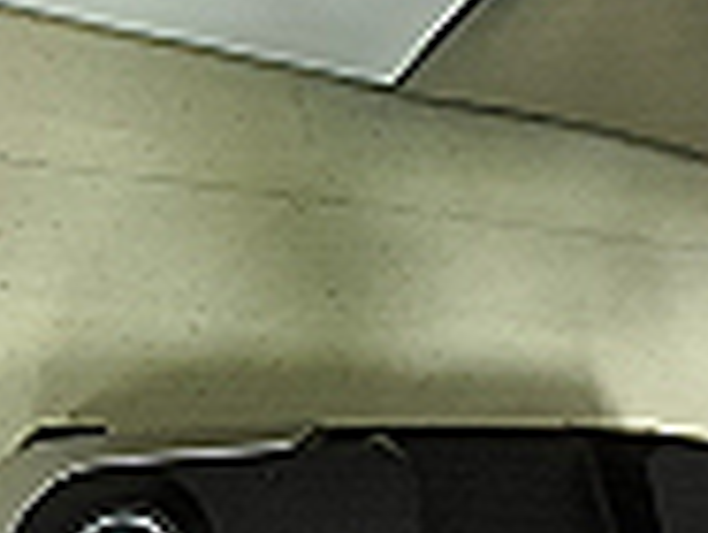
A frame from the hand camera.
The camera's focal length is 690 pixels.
Query: How far is it from pixel (x=140, y=262) over to pixel (x=133, y=26) in cm?
Result: 21.6
Query: How far is it from pixel (x=224, y=201) over to pixel (x=392, y=148) in cm?
Result: 21.9
Query: How far is it from pixel (x=277, y=133) over to pixel (x=34, y=26) in cm?
Result: 25.7
Query: Does pixel (x=34, y=26) appear deeper in the image than pixel (x=392, y=148)? Answer yes or no.
Result: No
